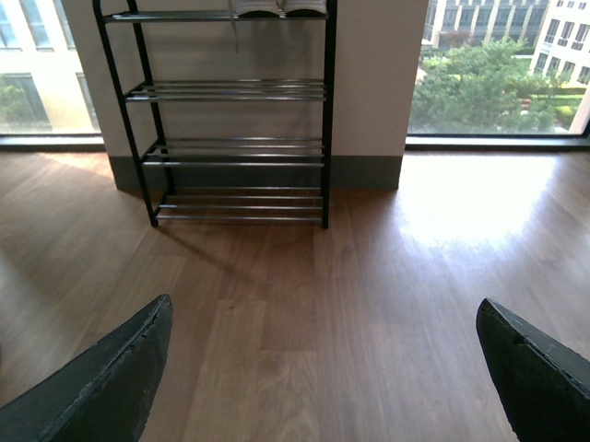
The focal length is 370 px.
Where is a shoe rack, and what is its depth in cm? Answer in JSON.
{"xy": [279, 202], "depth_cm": 117.9}
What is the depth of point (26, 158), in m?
1.494
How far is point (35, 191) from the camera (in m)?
1.237
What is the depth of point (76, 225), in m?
1.062
